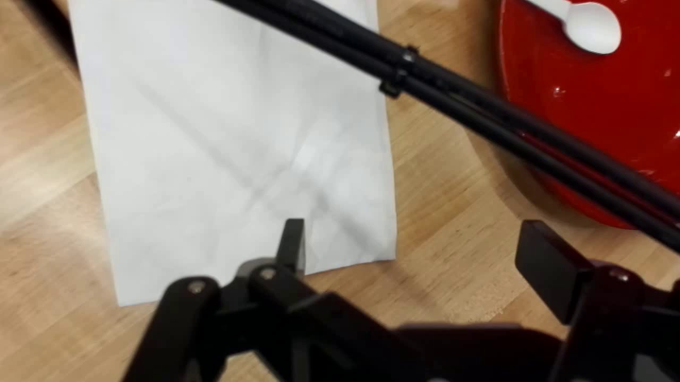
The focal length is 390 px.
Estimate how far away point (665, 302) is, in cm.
11.0
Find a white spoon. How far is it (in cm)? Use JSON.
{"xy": [592, 27], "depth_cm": 27.5}
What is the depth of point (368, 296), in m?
0.252
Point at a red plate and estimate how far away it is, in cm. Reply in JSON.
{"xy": [595, 112], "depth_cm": 28.6}
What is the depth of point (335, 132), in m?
0.241
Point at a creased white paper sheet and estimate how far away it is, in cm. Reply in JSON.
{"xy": [234, 154], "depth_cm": 22.5}
